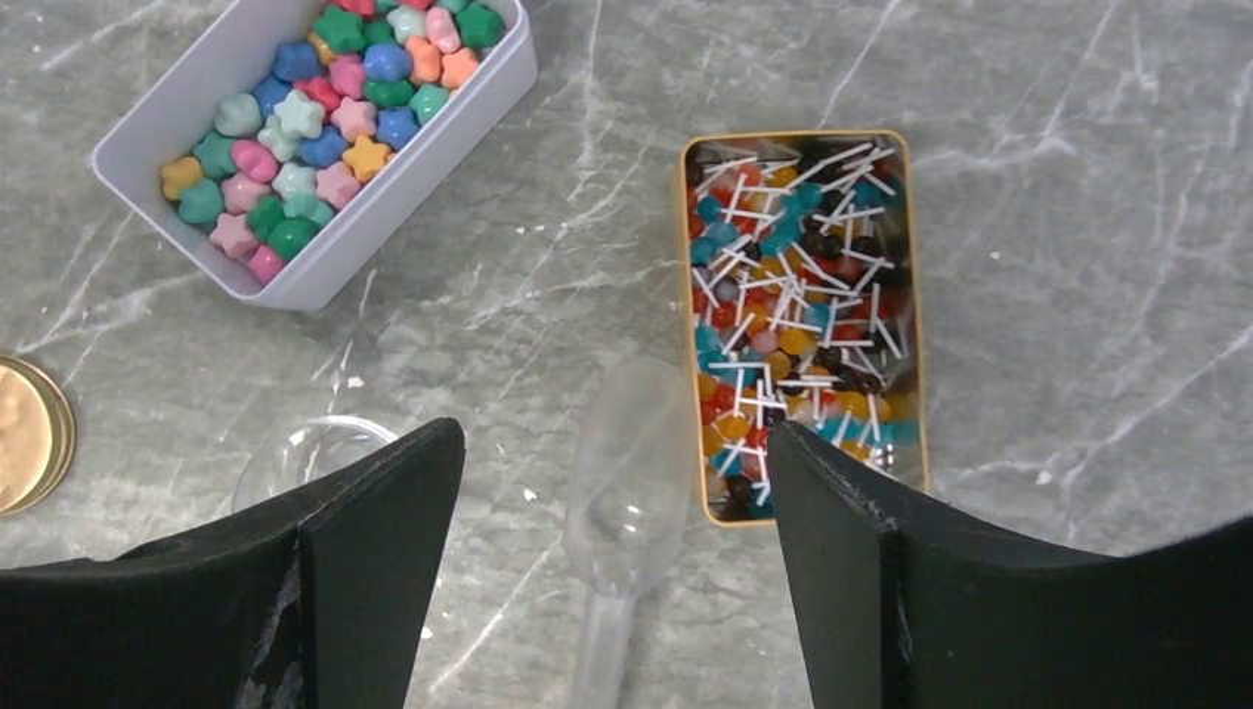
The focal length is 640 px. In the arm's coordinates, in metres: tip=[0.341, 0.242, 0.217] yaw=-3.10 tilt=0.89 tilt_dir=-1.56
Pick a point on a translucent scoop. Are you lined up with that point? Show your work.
Translucent scoop: pixel (637, 436)
Spot straight below the gripper: (616, 391)
Offset right in the image ~ 0.012 m
Offset up in the image ~ -0.025 m
Image right, in the arm's axes = (cos(yaw), sin(yaw)) = (cos(-3.10), sin(-3.10)) = (-0.999, -0.042)
Image up, in the arm's axes = (-sin(yaw), cos(yaw)) = (0.042, -0.999)
Move = offset right * image right + offset up * image up = 0.012 * (-0.999, -0.042) + (-0.025) * (0.042, -0.999) = (-0.013, 0.024) m
New position = tip + move = (0.341, 0.242) + (-0.013, 0.024) = (0.328, 0.266) m
Length of the move = sqrt((-0.013)**2 + 0.024**2) = 0.027 m
Lined up (within 0.02 m)? 0.027 >= 0.02, so no
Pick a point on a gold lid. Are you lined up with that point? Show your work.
Gold lid: pixel (37, 417)
Spot straight below the gripper: (616, 391)
Offset right in the image ~ -0.298 m
Offset up in the image ~ -0.012 m
Image right, in the arm's axes = (cos(yaw), sin(yaw)) = (cos(-3.10), sin(-3.10)) = (-0.999, -0.042)
Image up, in the arm's axes = (-sin(yaw), cos(yaw)) = (0.042, -0.999)
Move = offset right * image right + offset up * image up = -0.298 * (-0.999, -0.042) + (-0.012) * (0.042, -0.999) = (0.297, 0.025) m
New position = tip + move = (0.341, 0.242) + (0.297, 0.025) = (0.638, 0.267) m
Length of the move = sqrt(0.297**2 + 0.025**2) = 0.298 m
Lined up (within 0.02 m)? 0.298 >= 0.02, so no
